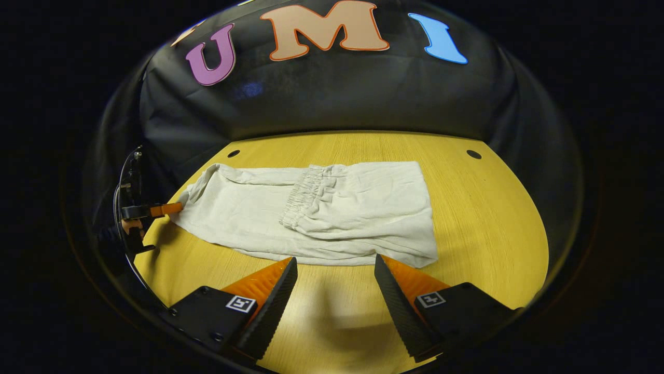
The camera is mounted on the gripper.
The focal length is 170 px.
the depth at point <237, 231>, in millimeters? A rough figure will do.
276 millimeters
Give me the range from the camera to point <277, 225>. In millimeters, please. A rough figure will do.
275 millimeters
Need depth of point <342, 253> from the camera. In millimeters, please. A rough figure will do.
215 millimeters
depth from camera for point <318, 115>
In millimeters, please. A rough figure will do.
525 millimeters
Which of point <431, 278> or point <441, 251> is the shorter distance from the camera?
Point <431, 278>
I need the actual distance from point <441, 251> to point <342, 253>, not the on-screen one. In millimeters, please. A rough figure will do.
153 millimeters
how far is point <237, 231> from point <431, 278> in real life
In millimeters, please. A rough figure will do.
314 millimeters
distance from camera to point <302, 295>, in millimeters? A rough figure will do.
185 millimeters
